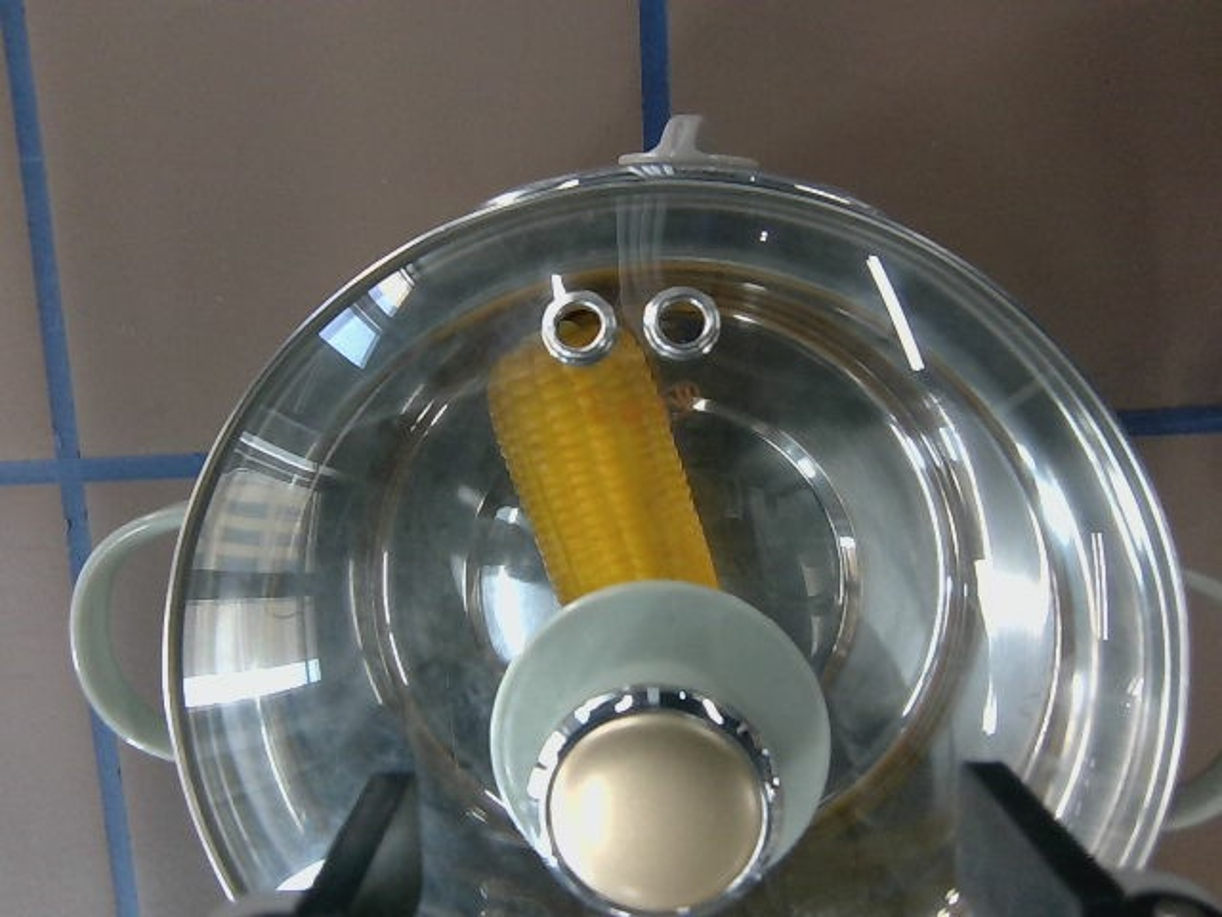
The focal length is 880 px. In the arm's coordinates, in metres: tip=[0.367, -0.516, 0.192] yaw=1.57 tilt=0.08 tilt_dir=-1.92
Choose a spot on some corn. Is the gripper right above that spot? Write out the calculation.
Corn: pixel (583, 430)
Where the gripper would land: (682, 784)
Error right in the image ≈ -0.026 m
Error up in the image ≈ 0.062 m
Image right, in the arm's axes = (cos(yaw), sin(yaw)) = (cos(1.57), sin(1.57)) = (0.001, 1.000)
Image up, in the arm's axes = (-sin(yaw), cos(yaw)) = (-1.000, 0.001)
Move = error right × image right + error up × image up = -0.026 × (0.001, 1.000) + 0.062 × (-1.000, 0.001) = (-0.062, -0.026) m
Goal = tip + move = (0.367, -0.516) + (-0.062, -0.026) = (0.305, -0.542) m
Distance to move = √((-0.062)² + (-0.026)²) = 0.067 m
Lined up (within 0.02 m)? 0.067 ≥ 0.02, so no
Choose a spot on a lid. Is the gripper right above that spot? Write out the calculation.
Lid: pixel (919, 491)
Where the gripper would land: (682, 784)
Error right in the image ≈ 0.075 m
Error up in the image ≈ 0.039 m
Image right, in the arm's axes = (cos(yaw), sin(yaw)) = (cos(1.57), sin(1.57)) = (0.001, 1.000)
Image up, in the arm's axes = (-sin(yaw), cos(yaw)) = (-1.000, 0.001)
Move = error right × image right + error up × image up = 0.075 × (0.001, 1.000) + 0.039 × (-1.000, 0.001) = (-0.039, 0.075) m
Goal = tip + move = (0.367, -0.516) + (-0.039, 0.075) = (0.328, -0.441) m
Distance to move = √((-0.039)² + 0.075²) = 0.085 m
Lined up (within 0.02 m)? 0.085 ≥ 0.02, so no
